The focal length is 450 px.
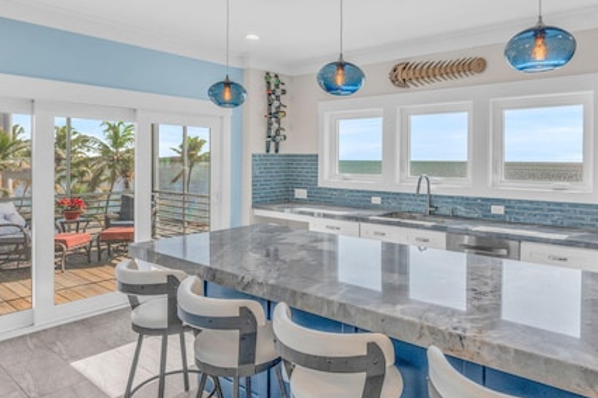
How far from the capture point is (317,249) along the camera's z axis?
2.42 metres

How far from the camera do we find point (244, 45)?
4.70 m

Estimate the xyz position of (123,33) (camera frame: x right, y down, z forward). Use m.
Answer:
(-1.59, -1.52, 4.18)

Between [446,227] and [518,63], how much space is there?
2032 millimetres

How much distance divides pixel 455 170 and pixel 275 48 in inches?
90.6

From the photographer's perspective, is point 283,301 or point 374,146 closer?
point 283,301

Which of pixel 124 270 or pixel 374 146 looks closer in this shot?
pixel 124 270

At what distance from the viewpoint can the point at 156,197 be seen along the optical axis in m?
4.63

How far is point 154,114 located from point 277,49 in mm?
1454

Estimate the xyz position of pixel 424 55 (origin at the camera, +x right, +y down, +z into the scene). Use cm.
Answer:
(126, -144, 428)

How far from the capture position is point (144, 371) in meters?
3.24

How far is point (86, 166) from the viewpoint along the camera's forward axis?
420cm

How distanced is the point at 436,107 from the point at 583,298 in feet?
10.3

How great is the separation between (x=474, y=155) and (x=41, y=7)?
12.6ft

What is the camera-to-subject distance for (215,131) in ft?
16.5

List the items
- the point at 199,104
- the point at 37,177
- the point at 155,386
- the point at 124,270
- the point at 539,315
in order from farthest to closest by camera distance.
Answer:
the point at 199,104 → the point at 37,177 → the point at 155,386 → the point at 124,270 → the point at 539,315

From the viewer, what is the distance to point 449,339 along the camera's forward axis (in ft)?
4.25

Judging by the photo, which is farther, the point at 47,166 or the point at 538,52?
the point at 47,166

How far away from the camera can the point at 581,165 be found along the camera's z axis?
350cm

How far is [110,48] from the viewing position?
4154mm

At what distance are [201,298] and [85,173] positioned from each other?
2.89 m

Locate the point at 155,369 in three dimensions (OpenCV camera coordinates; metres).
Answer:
(-0.96, 1.15, 3.27)

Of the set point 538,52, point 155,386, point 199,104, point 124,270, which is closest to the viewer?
point 538,52
